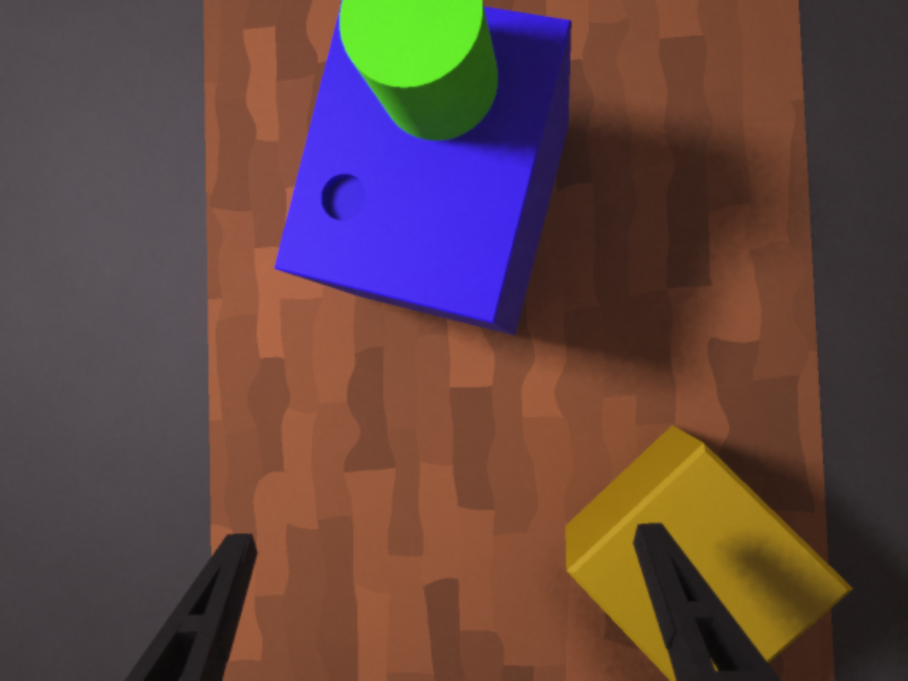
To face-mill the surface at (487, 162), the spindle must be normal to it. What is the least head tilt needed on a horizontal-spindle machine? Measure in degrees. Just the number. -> 90
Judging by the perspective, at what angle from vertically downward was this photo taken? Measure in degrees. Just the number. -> 10
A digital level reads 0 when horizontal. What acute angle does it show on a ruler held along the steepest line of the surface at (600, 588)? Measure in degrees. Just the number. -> 2
